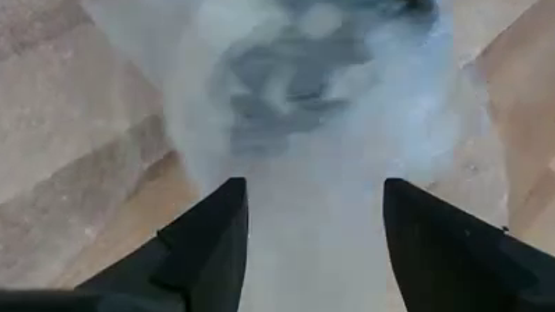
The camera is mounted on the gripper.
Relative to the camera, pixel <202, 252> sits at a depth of 6.9 centimetres.
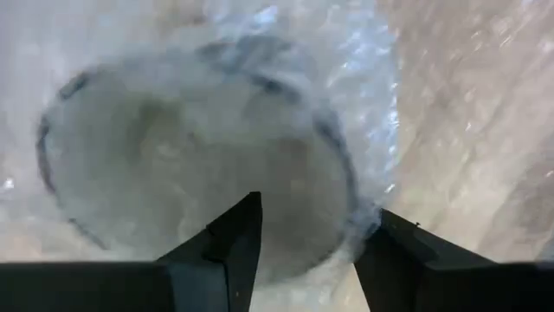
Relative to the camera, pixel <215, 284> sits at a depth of 5.1 centimetres.
